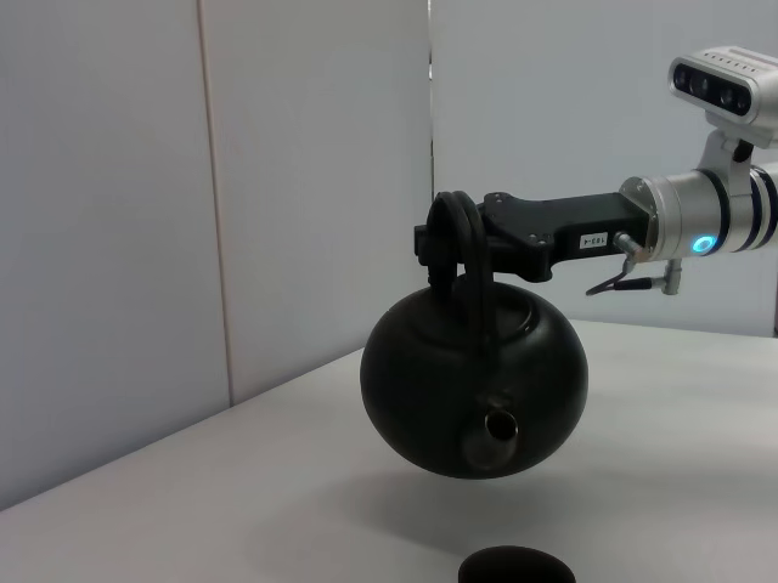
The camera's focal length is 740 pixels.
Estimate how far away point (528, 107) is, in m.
0.881
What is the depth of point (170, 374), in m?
0.592
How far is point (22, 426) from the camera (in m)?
0.487
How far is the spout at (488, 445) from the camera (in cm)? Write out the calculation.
True size ≈ 3.2 cm
Endpoints: (468, 463), (516, 421)
Size in pixels = √((516 - 468)² + (463 - 421)²) = 64 px
Depth = focal length × true size / size in pixels = 740 × 3.2 / 64 = 37.0 cm
